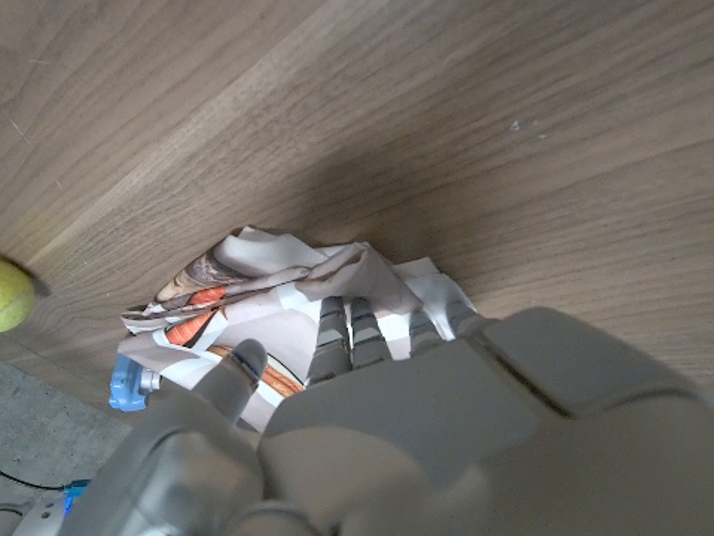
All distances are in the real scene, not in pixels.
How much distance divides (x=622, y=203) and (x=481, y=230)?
54 millimetres

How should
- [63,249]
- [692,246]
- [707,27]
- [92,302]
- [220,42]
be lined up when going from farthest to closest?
[92,302]
[63,249]
[692,246]
[220,42]
[707,27]

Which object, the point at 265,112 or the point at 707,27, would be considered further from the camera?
the point at 265,112

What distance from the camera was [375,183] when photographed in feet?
0.548

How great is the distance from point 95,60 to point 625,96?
0.220 meters

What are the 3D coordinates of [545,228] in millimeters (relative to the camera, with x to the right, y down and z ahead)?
(87, -17, 168)

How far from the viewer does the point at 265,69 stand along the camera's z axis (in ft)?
0.453

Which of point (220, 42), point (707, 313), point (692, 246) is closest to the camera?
point (220, 42)

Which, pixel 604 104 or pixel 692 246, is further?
pixel 692 246

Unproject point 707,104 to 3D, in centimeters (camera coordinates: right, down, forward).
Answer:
(11.5, -4.9, 12.7)

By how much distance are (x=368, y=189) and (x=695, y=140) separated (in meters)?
0.119

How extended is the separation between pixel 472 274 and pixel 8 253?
1.421ft

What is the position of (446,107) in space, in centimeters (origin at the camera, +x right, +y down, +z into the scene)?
(3.5, -5.8, 13.8)

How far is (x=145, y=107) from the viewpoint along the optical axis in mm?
159

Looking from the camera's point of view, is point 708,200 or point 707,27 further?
point 708,200

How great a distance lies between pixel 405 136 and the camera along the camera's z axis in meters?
0.149

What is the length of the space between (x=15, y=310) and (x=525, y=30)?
486 mm

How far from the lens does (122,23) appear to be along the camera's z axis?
5.26 inches

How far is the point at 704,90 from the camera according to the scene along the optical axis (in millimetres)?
124

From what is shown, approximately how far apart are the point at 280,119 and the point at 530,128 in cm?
10.4

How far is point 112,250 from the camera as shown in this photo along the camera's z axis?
0.254 metres

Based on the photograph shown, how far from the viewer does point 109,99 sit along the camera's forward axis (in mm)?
159

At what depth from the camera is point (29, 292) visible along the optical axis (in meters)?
0.326
